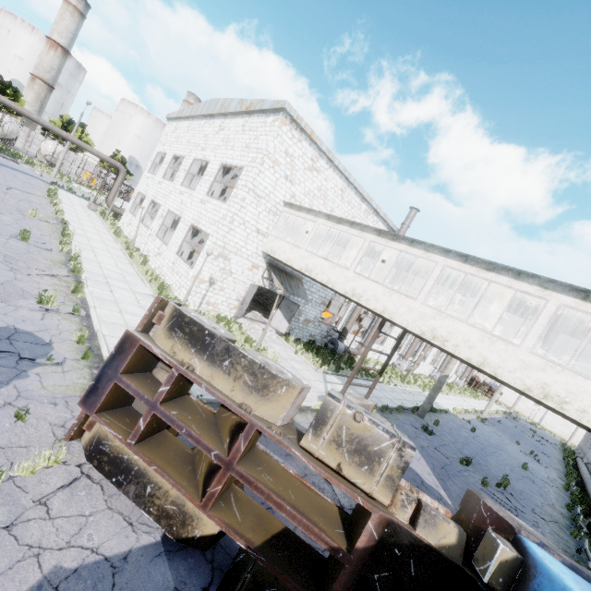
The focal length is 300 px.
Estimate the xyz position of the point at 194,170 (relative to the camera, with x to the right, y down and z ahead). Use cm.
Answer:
(-1035, -1280, 3023)

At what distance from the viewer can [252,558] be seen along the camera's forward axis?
404cm

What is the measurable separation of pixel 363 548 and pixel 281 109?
54.0 ft

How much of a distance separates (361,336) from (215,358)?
24.7 m

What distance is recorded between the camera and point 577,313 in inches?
391

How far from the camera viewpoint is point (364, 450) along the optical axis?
161 inches

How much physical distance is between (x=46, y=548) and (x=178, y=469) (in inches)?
63.4

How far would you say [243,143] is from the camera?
1644cm

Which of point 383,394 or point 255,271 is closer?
point 255,271

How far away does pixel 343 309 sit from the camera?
25656 mm

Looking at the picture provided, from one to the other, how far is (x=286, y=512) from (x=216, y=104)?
23.1 meters

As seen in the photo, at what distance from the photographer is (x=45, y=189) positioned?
2669 centimetres

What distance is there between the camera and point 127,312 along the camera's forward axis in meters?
11.1

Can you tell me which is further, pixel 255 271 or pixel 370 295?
pixel 255 271

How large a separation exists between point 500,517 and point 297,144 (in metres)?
16.3

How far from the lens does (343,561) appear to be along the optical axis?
12.1 ft

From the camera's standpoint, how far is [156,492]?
175 inches

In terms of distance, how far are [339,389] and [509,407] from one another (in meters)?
74.5

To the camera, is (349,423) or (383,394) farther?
(383,394)

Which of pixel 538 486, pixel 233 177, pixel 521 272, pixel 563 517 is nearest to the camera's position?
pixel 521 272

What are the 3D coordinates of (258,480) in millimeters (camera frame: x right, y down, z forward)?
(-518, 2565, 4094)

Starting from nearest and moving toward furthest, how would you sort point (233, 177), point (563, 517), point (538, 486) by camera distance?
point (563, 517) → point (538, 486) → point (233, 177)

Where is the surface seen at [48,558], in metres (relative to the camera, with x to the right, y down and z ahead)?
(-2.96, 3.15, 3.54)
